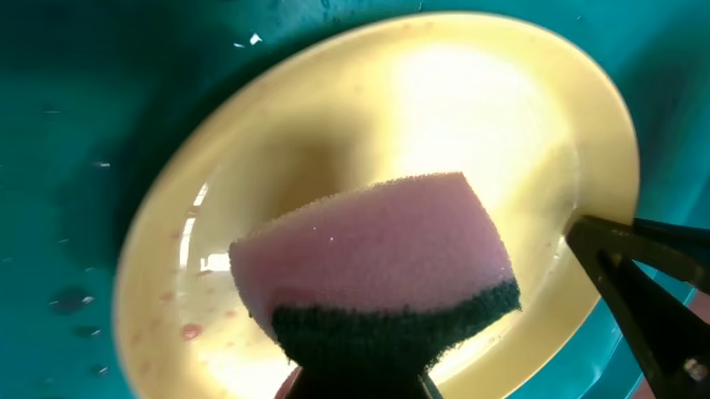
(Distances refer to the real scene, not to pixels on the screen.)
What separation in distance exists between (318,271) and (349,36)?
0.225ft

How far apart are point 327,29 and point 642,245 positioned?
0.448 feet

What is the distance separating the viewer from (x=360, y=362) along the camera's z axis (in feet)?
0.220

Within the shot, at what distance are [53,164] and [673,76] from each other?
0.216 meters

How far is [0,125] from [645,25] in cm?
20.0

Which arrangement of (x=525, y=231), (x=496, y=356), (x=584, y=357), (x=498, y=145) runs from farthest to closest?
1. (x=584, y=357)
2. (x=496, y=356)
3. (x=525, y=231)
4. (x=498, y=145)

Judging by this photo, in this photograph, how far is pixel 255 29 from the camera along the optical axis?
0.342ft

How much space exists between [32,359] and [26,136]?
3.06 inches

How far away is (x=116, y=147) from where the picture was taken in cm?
10.7

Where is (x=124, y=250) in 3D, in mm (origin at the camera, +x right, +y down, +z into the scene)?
(-71, 16, 121)

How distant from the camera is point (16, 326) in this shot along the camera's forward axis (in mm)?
122

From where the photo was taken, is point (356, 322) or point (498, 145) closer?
point (356, 322)

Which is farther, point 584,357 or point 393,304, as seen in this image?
point 584,357

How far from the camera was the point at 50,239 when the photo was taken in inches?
4.45

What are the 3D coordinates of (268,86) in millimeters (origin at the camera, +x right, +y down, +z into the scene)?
(-24, -31, 110)

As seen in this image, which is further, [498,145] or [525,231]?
[525,231]

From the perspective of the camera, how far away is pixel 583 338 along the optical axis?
22.7 cm

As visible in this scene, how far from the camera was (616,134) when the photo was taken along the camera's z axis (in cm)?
15.5

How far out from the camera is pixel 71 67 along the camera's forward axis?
0.096m

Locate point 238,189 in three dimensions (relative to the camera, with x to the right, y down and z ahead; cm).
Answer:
(-3.6, -0.3, 12.1)

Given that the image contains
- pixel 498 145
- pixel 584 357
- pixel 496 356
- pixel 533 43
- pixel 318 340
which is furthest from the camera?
pixel 584 357

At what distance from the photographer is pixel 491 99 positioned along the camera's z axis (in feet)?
0.439
